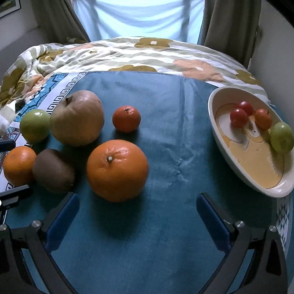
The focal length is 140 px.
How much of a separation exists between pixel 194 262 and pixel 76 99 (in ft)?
0.716

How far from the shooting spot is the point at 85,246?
0.108m

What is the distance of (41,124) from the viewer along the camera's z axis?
154mm

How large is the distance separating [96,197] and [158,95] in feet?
0.611

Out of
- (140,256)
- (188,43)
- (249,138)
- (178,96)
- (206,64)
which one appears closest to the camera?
(140,256)

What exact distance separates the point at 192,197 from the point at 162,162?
0.177 ft

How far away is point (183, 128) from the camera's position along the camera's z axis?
7.47 inches

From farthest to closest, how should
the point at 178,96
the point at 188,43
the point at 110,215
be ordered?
the point at 188,43 → the point at 178,96 → the point at 110,215

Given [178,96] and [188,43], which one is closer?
[178,96]

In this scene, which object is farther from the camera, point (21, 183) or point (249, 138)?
point (249, 138)

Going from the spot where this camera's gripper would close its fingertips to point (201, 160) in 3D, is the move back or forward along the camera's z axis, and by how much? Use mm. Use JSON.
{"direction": "forward", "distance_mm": 36}

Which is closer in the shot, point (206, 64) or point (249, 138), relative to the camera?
point (249, 138)

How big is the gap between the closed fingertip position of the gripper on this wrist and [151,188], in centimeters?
2.3

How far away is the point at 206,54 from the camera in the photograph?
0.762 metres

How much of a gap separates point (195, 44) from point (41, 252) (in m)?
1.245

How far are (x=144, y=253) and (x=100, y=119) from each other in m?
0.155

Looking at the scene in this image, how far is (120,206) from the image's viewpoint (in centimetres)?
13.4

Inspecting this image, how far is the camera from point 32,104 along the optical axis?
23.0cm

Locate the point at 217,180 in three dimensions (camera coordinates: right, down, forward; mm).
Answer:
(86, 39, 150)

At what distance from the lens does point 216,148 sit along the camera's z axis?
0.567 ft

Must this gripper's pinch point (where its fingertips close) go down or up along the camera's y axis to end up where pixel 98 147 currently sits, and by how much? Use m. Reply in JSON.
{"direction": "up", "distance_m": 0.043}

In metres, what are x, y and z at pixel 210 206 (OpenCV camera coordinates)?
(0.046, 0.041, 0.085)

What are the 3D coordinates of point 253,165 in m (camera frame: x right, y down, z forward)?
(0.154, 0.025, 0.155)

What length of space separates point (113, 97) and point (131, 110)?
0.081 metres

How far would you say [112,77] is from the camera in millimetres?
265

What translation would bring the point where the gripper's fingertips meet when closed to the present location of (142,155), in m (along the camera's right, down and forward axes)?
(0.004, -0.035, 0.000)

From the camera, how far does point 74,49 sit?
793 millimetres
